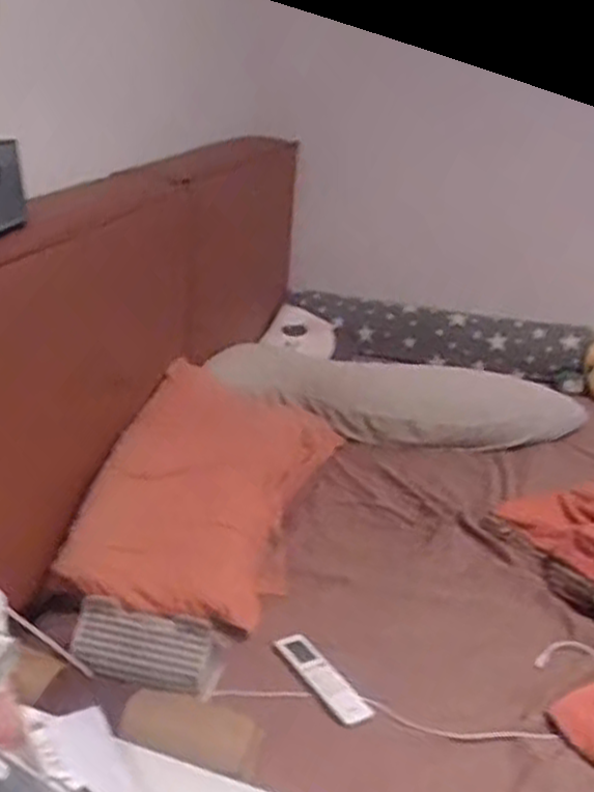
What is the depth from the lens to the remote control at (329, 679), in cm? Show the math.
Edges: (286, 636), (361, 722)
Physical span parallel to the image plane ~ 17.2 cm
Span in pixels = sqrt((361 - 286)**2 + (722 - 636)**2) = 114 px
Focal length ~ 810 px
Depth = focal length * physical span / span in pixels = 810 * 17.2 / 114 = 122.2 cm
